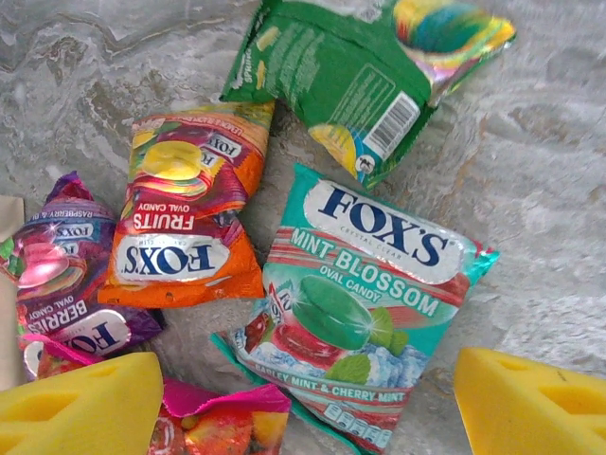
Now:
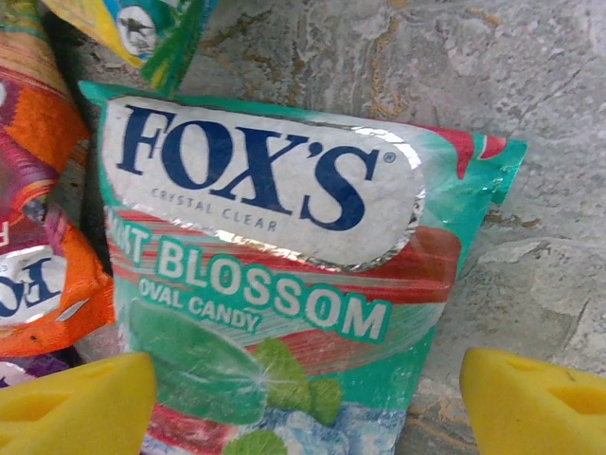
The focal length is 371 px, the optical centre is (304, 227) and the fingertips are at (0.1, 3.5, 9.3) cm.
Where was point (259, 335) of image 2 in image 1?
[377, 304]
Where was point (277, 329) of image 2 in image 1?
[387, 303]
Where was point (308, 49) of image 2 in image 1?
[413, 188]
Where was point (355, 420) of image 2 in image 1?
[409, 356]
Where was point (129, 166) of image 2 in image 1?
[329, 212]
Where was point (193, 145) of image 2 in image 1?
[367, 213]
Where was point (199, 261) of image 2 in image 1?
[359, 263]
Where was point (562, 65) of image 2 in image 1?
[515, 229]
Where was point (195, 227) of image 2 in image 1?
[361, 248]
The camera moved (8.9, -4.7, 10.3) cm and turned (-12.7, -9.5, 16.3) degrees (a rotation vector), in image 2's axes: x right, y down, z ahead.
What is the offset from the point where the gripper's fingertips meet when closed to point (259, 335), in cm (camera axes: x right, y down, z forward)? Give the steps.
Same point in image 1: (377, 304)
Lens distortion: small
Without the rotation = (377, 304) rotated by (12.7, 9.5, -16.3) degrees = (449, 190)
Disparity in x = 449 - 259 = 190 px
Pixels from centre = 449 - 304 = 145 px
Depth = (focal length · move right - pixels from centre · move ahead) / disparity = (371 · 8.9 - 145 · 10.3) / 190 = (3301.9 - 1493.5) / 190 = 1808.4 / 190 = 9.5 cm
Right of the camera = (x - centre x) · depth / focal length = (259 - 304) · 9.5 / 371 = -1.2 cm
Down from the camera = (y - centre y) · depth / focal length = (335 - 227) · 9.5 / 371 = 2.8 cm
Offset = (right, down, depth) - fingertips = (-1.2, 2.8, 9.5) - (0.1, 3.5, 9.3) = (-1.3, -0.7, 0.2) cm
Between the fingers? maybe
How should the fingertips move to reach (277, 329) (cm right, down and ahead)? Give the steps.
Same point in image 1: (387, 303)
Lens distortion: small
Without the rotation = (387, 303) rotated by (12.7, 9.5, -16.3) degrees = (460, 186)
Disparity in x = 460 - 277 = 183 px
Pixels from centre = 460 - 304 = 156 px
Depth = (focal length · move right - pixels from centre · move ahead) / disparity = (371 · 8.9 - 156 · 10.3) / 183 = (3301.9 - 1606.8) / 183 = 1695.1 / 183 = 9.3 cm
Right of the camera = (x - centre x) · depth / focal length = (277 - 304) · 9.3 / 371 = -0.7 cm
Down from the camera = (y - centre y) · depth / focal length = (329 - 227) · 9.3 / 371 = 2.6 cm
Offset = (right, down, depth) - fingertips = (-0.7, 2.6, 9.3) - (0.1, 3.5, 9.3) = (-0.8, -0.9, 0.0) cm
Between the fingers? yes
